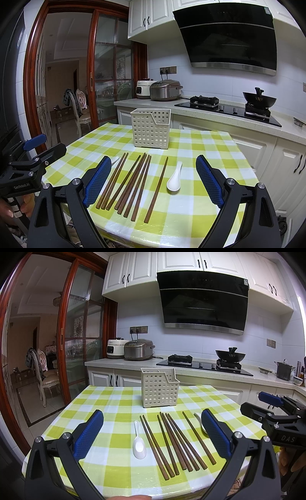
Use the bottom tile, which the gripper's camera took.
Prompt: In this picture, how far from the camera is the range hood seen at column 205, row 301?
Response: 0.891m.

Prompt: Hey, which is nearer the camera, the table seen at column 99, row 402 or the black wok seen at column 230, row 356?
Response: The table.

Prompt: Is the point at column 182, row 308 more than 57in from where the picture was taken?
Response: Nope.

